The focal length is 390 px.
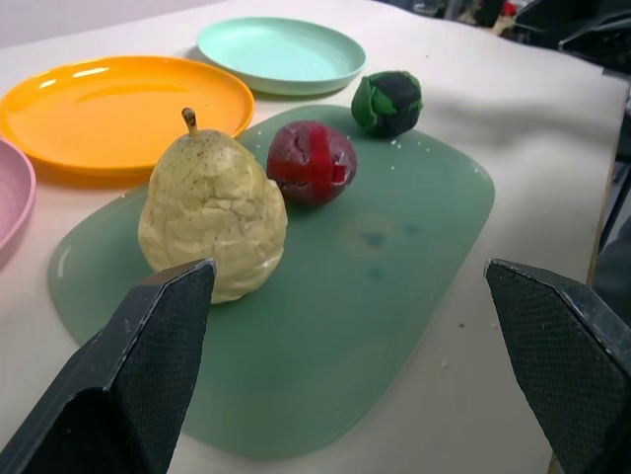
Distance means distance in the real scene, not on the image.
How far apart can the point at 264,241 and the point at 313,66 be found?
347 mm

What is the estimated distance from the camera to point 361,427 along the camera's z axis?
0.170 meters

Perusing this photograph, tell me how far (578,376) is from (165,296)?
0.247 feet

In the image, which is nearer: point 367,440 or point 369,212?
point 367,440

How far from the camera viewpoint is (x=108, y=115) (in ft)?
1.082

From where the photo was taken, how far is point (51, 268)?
8.34 inches

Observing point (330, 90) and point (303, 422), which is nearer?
point (303, 422)

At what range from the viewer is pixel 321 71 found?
45.4cm

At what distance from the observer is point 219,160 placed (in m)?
0.163

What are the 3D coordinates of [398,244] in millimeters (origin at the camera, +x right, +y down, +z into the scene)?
(56, 5, 257)

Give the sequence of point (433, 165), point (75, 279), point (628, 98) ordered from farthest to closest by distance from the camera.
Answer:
point (628, 98)
point (433, 165)
point (75, 279)

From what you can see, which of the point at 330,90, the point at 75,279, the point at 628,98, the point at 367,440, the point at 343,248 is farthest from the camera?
the point at 628,98

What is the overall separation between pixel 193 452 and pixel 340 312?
0.096 m

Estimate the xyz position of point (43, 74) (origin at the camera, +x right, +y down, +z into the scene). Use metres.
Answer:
(-0.232, -0.140, 0.333)

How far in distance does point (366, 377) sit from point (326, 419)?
2.8 cm

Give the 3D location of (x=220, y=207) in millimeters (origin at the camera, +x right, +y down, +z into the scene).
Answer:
(-39, -12, 164)

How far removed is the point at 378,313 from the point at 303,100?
0.863 feet

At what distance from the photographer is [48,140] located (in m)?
0.290

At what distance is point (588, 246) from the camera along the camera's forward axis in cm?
28.2

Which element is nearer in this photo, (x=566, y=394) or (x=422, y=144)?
(x=566, y=394)

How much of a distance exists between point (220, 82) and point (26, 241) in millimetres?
229

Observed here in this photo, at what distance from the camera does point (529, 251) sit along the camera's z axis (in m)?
0.270

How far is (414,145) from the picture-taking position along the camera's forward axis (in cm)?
34.7
